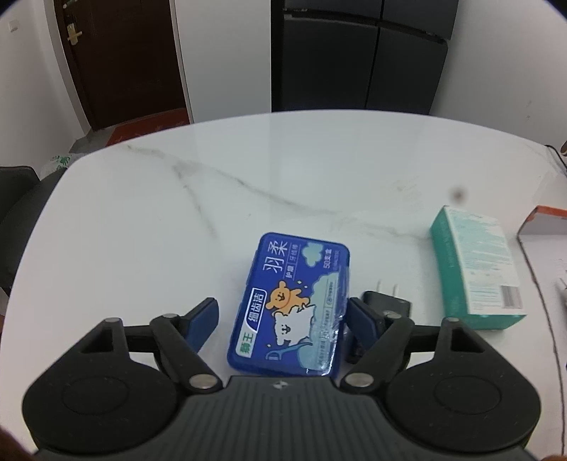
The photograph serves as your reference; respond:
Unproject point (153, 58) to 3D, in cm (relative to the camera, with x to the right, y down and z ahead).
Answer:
(-89.4, -127.1, 132.5)

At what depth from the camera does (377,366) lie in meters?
0.064

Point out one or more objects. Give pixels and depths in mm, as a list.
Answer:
- blue floss-pick box [290, 308]: 144 mm
- teal bandage box [476, 267]: 162 mm
- black plug adapter [388, 301]: 158 mm

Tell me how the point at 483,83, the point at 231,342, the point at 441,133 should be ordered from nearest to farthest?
1. the point at 231,342
2. the point at 441,133
3. the point at 483,83

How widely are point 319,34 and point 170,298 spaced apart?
108.1cm

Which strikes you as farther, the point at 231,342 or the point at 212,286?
the point at 212,286

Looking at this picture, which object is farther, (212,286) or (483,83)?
(483,83)

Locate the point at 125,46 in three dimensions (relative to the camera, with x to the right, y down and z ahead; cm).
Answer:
(-107.8, -134.1, 118.0)

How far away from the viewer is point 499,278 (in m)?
0.156

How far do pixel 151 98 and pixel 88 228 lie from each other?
1.907m

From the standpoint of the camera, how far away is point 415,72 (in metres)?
0.951

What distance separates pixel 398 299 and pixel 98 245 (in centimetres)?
25.3

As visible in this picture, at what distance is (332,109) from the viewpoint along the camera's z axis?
1105mm

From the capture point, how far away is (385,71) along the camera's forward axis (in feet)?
3.108

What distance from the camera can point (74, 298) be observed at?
0.171 m

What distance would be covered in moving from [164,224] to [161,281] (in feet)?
0.187

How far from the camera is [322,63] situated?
90.4 centimetres

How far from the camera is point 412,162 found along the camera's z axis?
0.280m
